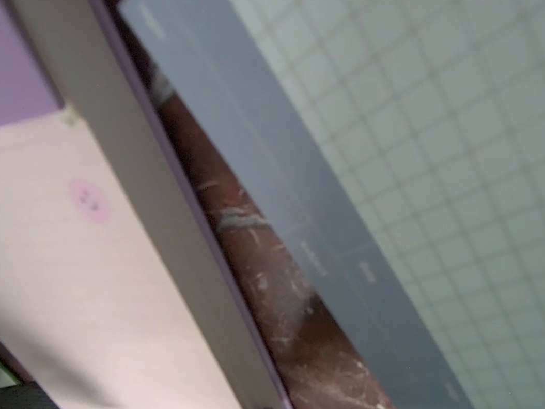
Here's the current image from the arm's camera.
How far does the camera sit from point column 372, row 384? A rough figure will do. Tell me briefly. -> Around 9 centimetres.
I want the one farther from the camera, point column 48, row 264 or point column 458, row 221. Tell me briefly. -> It would be point column 48, row 264.
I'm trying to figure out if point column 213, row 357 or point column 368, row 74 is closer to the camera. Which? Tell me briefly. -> The closer one is point column 368, row 74.
